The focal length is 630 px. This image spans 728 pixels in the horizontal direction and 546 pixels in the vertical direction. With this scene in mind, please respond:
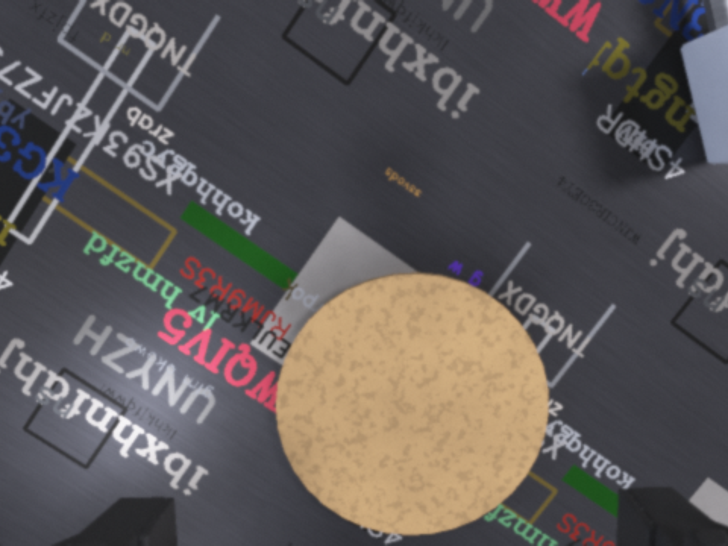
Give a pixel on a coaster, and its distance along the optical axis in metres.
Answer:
[411,404], 0.211 metres

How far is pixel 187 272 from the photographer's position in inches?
8.33

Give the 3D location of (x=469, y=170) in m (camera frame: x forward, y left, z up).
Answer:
(0.202, -0.034, 0.033)

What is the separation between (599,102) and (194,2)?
0.132 meters

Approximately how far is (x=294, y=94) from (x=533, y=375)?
121 mm

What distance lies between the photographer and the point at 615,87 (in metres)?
0.196

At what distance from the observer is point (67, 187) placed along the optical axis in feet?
0.685

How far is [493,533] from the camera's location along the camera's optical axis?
22.2 centimetres

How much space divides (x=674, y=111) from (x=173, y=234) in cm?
16.8

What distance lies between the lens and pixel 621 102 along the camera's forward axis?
0.646 ft

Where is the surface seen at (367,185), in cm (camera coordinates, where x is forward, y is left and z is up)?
(20.5, -0.1, 2.8)

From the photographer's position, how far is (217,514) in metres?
0.225

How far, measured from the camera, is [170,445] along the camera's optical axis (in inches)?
8.71

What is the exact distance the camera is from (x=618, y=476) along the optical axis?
0.217m

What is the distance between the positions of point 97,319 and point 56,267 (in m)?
0.021
